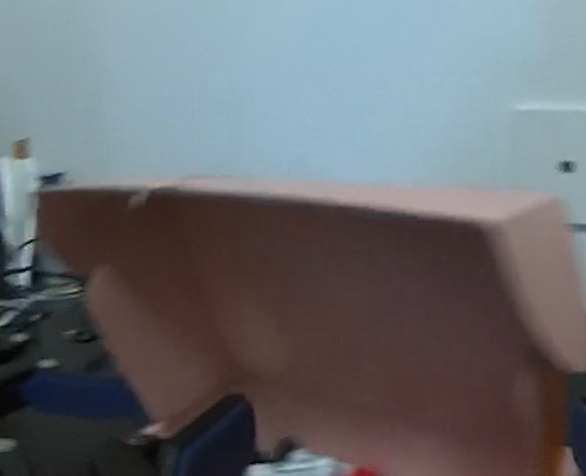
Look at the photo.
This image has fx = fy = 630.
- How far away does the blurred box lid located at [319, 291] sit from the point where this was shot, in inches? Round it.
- approximately 9 in
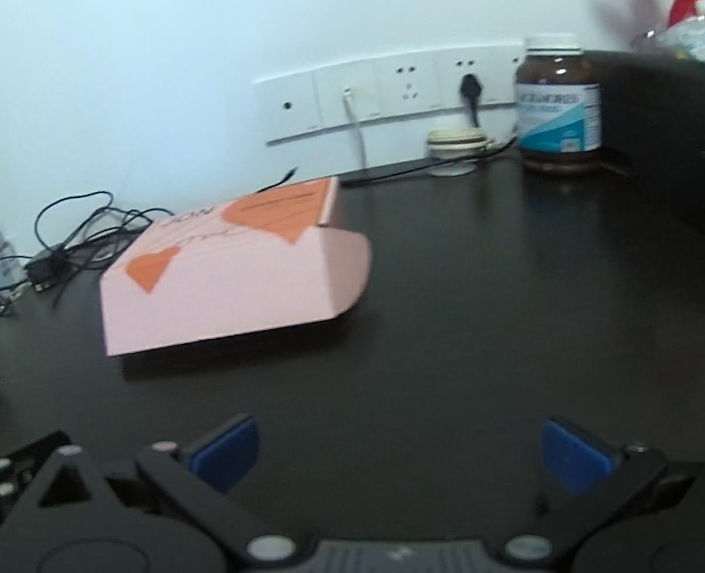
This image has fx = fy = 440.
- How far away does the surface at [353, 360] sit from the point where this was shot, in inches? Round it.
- approximately 9 in
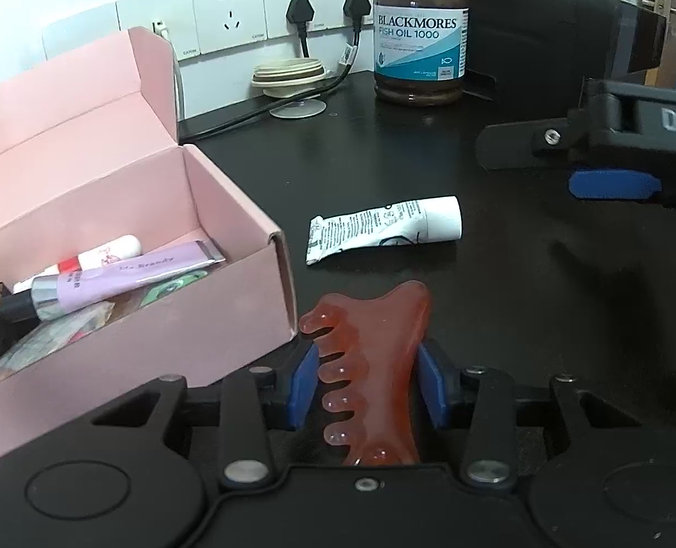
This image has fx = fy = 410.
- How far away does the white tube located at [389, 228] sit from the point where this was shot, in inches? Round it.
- approximately 9 in
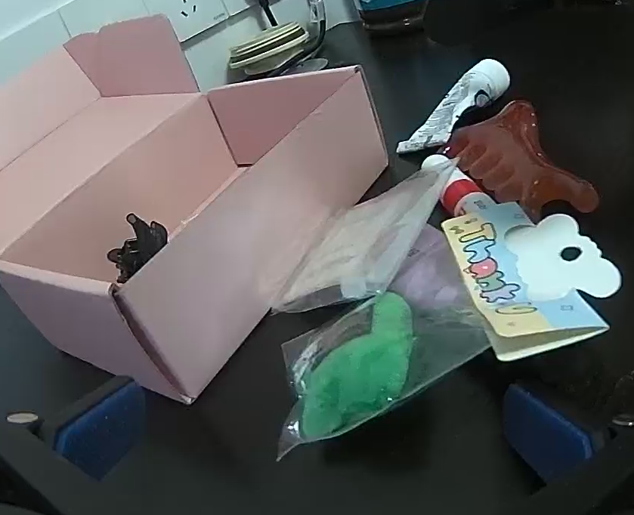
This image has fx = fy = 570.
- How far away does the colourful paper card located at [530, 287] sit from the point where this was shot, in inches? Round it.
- approximately 6 in
